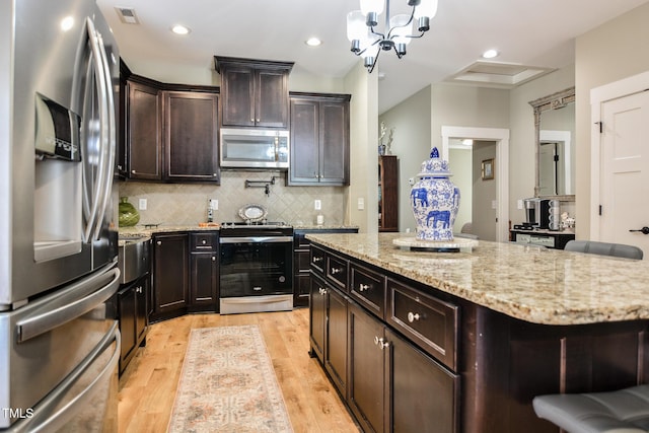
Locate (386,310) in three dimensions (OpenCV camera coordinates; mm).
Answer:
(231, 350, 1462)

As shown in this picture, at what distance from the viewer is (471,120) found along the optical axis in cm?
556

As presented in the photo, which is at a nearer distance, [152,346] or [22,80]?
[22,80]

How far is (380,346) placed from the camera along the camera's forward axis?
59.0 inches

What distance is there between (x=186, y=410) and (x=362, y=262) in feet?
4.10

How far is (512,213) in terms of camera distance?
18.0 ft

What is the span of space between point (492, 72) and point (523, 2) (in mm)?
2069

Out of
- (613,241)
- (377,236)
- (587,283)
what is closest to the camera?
(587,283)

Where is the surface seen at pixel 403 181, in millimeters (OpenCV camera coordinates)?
(1270, -573, 6367)

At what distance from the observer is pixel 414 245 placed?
175 cm

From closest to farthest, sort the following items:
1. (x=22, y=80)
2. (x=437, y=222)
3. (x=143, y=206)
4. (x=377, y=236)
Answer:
(x=22, y=80)
(x=437, y=222)
(x=377, y=236)
(x=143, y=206)

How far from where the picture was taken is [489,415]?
3.10 ft

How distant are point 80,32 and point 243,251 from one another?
3060 mm

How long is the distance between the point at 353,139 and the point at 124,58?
2.64m

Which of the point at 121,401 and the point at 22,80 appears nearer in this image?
the point at 22,80

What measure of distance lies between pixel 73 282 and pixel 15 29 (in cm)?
66

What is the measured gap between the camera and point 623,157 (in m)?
3.46

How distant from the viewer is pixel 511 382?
0.95m

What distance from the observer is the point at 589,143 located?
3764 millimetres

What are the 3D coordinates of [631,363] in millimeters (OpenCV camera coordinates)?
(817, 392, 1050)

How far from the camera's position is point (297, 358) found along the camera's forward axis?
2.82 meters

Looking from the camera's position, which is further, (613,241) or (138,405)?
(613,241)

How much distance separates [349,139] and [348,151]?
15 cm
